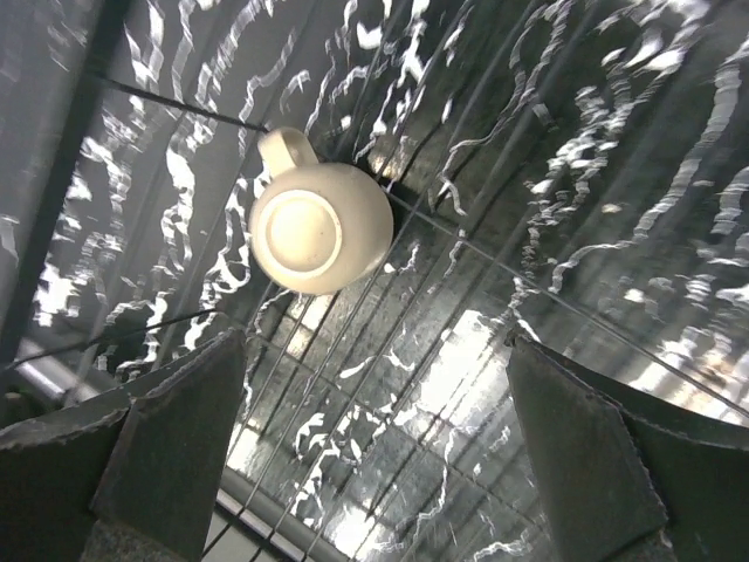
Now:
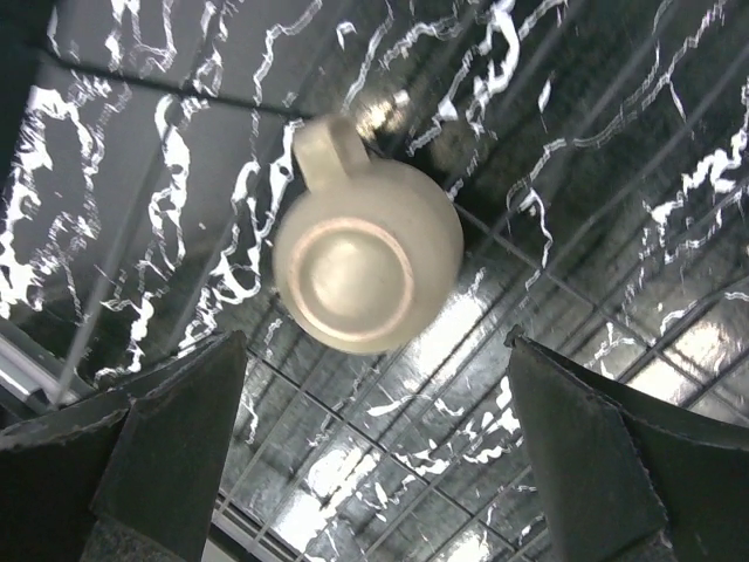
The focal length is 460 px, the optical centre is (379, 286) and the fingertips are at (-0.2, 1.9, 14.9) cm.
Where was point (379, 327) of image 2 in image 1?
[322, 265]
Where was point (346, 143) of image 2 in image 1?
[301, 148]
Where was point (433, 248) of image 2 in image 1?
[356, 209]
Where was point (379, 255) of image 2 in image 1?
[318, 214]
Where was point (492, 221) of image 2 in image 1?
[414, 202]
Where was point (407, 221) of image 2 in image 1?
[337, 191]
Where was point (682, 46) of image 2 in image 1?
[534, 69]
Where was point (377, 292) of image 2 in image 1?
[318, 241]
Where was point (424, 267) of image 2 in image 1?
[350, 222]
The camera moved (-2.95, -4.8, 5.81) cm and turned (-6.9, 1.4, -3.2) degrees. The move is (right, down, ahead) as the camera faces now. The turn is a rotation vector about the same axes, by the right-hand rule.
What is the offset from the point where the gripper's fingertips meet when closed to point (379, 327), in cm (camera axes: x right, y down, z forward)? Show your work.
Same point in image 1: (322, 265)
Lens distortion: small
Corrected for the turn = (322, 265) rotated by (6.9, -1.4, 3.2) degrees = (313, 205)
Disparity in y = 205 - 327 = -122 px
Pixels from centre = 205 - 286 = -81 px
Depth = (focal length * move down - pixels from centre * move ahead) / disparity = (460 * (-4.8) - (-81) * 5.81) / (-122) = (-2208 - (-470.61)) / (-122) = -1737.39 / (-122) = 14.2 cm
Right of the camera = (x - centre x) * depth / focal length = (379 - 379) * 14.2 / 460 = 0.0 cm
Down from the camera = (y - centre y) * depth / focal length = (327 - 286) * 14.2 / 460 = 1.3 cm
Offset = (right, down, depth) - fingertips = (0.0, 1.3, 14.2) - (-0.2, 1.9, 14.9) = (0.2, -0.6, -0.7) cm
Would closing now pinch that exact spot? yes
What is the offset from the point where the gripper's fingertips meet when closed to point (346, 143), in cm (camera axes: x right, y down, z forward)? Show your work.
Same point in image 1: (301, 148)
Lens distortion: small
Corrected for the turn = (301, 148) rotated by (6.9, -1.4, 3.2) degrees = (295, 80)
Disparity in y = 80 - 143 = -63 px
Pixels from centre = 80 - 286 = -206 px
Depth = (focal length * move down - pixels from centre * move ahead) / disparity = (460 * (-4.8) - (-206) * 5.81) / (-63) = (-2208 - (-1196.86)) / (-63) = -1011.14 / (-63) = 16.0 cm
Right of the camera = (x - centre x) * depth / focal length = (346 - 379) * 16.0 / 460 = -1.1 cm
Down from the camera = (y - centre y) * depth / focal length = (143 - 286) * 16.0 / 460 = -5.0 cm
Offset = (right, down, depth) - fingertips = (-1.1, -5.0, 16.0) - (-0.2, 1.9, 14.9) = (-0.9, -6.9, 1.1) cm
Would closing now pinch that exact spot? no
